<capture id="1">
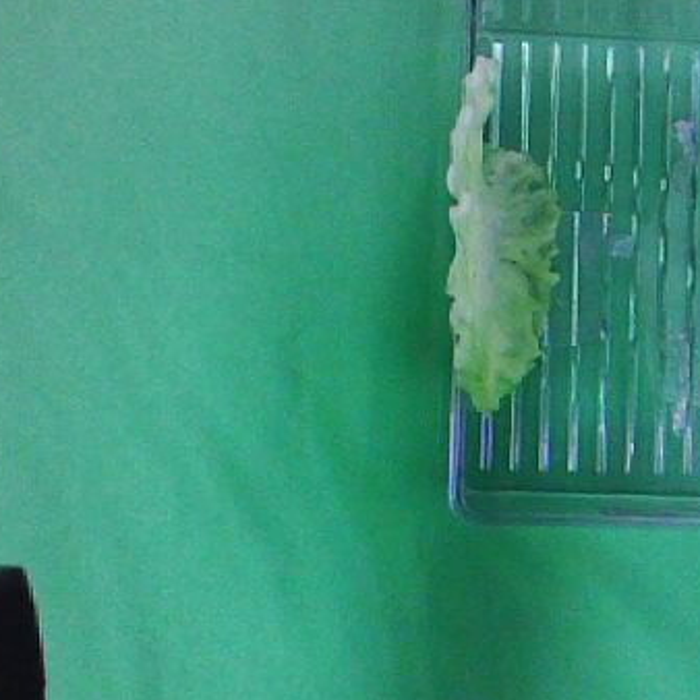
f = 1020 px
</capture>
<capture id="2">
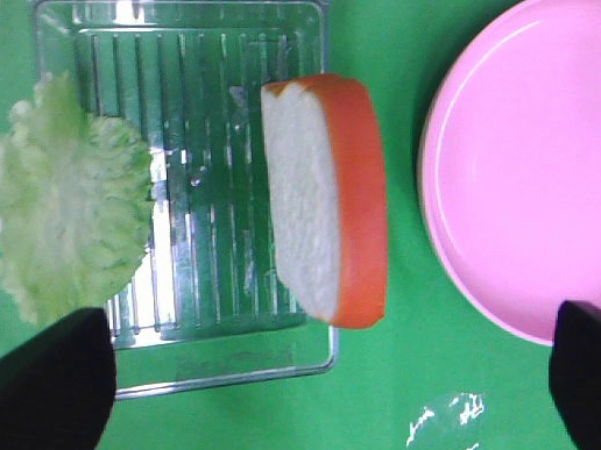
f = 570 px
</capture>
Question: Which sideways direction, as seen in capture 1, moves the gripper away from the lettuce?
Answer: left

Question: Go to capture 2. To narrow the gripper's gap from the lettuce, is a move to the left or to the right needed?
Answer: left

